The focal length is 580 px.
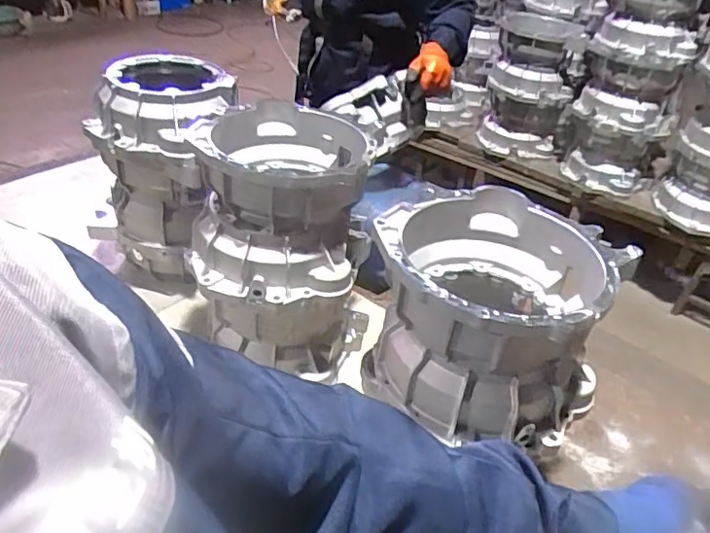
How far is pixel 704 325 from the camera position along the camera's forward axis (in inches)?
87.80

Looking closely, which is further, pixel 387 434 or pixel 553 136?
pixel 553 136

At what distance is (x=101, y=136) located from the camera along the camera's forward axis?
1202mm

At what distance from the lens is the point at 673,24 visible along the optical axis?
1835mm

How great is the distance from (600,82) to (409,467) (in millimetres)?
2016

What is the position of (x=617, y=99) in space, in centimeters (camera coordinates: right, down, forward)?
(91.3, -58.1, 203.7)

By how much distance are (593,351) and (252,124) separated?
955 mm

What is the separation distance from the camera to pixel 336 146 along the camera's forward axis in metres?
1.204

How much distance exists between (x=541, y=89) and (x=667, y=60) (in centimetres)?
43.0

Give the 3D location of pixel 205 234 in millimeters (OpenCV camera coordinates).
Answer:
(-266, -56, 1041)

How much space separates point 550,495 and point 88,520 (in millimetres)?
299

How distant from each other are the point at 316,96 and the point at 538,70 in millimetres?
918

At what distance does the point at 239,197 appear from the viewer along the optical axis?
100.2 centimetres

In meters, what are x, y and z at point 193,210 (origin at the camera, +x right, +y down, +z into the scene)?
(-0.360, -0.124, 1.298)

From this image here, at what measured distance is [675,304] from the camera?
226.7 cm

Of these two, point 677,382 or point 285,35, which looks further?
point 285,35

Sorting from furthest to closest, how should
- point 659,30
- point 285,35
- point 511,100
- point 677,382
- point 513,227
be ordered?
point 511,100 → point 659,30 → point 285,35 → point 677,382 → point 513,227

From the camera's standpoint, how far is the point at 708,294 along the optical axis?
2.141 m

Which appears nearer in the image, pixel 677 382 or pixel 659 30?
pixel 677 382

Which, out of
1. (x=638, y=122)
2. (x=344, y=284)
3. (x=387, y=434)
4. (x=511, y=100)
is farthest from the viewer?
(x=511, y=100)

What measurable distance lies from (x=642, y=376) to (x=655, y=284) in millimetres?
1045

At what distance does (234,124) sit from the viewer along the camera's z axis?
1158mm

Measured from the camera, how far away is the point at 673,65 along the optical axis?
6.174 ft
